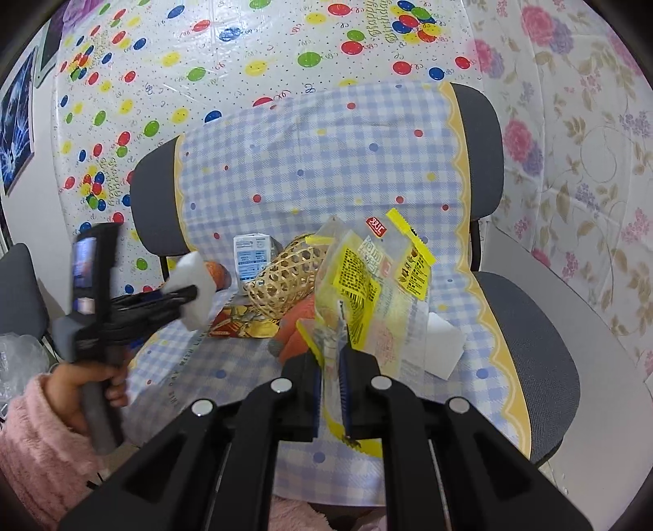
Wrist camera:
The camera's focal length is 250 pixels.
Input: Find the blue checked cloth. Give the pixel, then the depth in centimetres.
Output: (327, 163), 40 centimeters
Input: what is distance of the point at (276, 106) to the camera
A rough figure will do.
Output: 39 centimeters
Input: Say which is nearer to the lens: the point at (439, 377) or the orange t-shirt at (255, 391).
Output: I can't tell, because I don't see any orange t-shirt.
Input: Is a chair visible?
Output: Yes
Input: Which lies at a shorter distance from the camera: the point at (427, 94) or the point at (306, 461)?
Output: The point at (306, 461)
